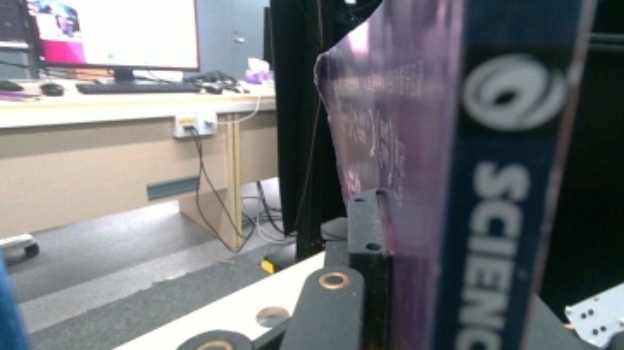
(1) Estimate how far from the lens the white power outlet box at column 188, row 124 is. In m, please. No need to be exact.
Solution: Estimated at 1.48 meters.
